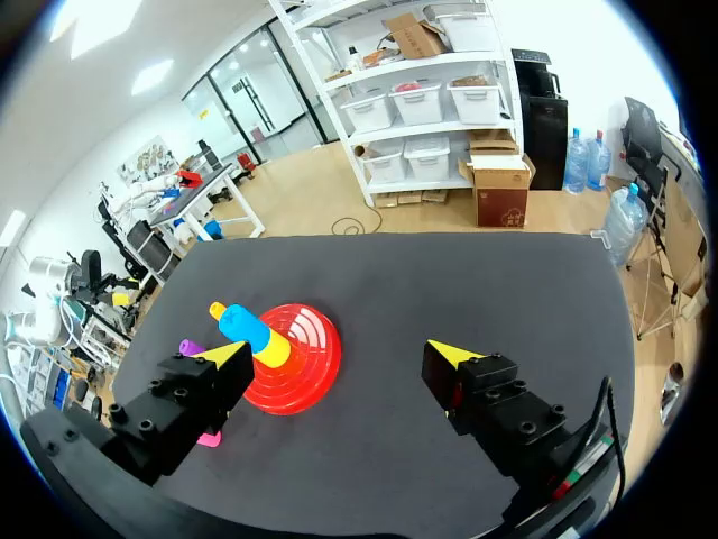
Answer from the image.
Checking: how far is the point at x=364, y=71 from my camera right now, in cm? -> 104.3 cm
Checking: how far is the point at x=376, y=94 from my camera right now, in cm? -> 125.2 cm
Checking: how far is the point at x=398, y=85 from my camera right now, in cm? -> 121.8 cm
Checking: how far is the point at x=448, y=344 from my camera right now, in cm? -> 26.1 cm
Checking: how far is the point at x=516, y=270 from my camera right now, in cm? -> 27.9 cm
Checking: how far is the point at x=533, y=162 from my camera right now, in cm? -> 117.1 cm
